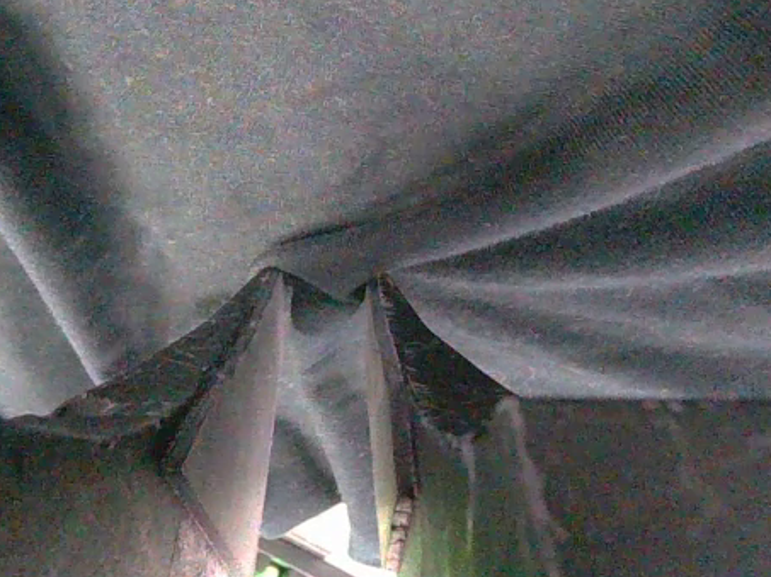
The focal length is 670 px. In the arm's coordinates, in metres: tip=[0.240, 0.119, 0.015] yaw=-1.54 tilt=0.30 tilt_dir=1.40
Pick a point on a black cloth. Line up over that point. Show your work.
Black cloth: pixel (526, 58)
Spot straight below the gripper: (324, 277)
Gap right in the picture: about 0.033 m
Gap up in the picture: about 0.063 m
Picture right, in the arm's axes = (cos(yaw), sin(yaw)) = (cos(-1.54), sin(-1.54)) = (0.031, -1.000)
Picture up, in the arm's axes = (-sin(yaw), cos(yaw)) = (1.000, 0.031)
Move = gap right * picture right + gap up * picture up = 0.033 * (0.031, -1.000) + 0.063 * (1.000, 0.031) = (0.064, -0.031) m
Goal = tip + move = (0.240, 0.119) + (0.064, -0.031) = (0.304, 0.088) m
Distance to move = sqrt(0.064^2 + (-0.031)^2) = 0.071 m
Lined up before the move (within 0.02 m)? 0.071 >= 0.02, so no
